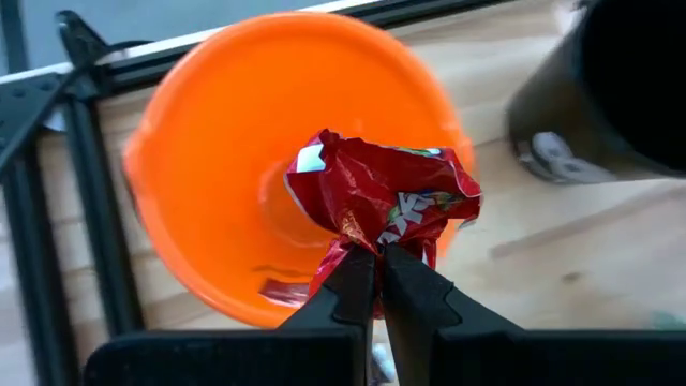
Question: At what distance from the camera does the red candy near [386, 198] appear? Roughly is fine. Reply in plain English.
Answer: It's roughly 105 millimetres from the lens.

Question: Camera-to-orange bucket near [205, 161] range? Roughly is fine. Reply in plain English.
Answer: 213 millimetres or so.

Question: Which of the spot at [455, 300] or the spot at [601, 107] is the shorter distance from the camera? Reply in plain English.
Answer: Pretty sure it's the spot at [455, 300].

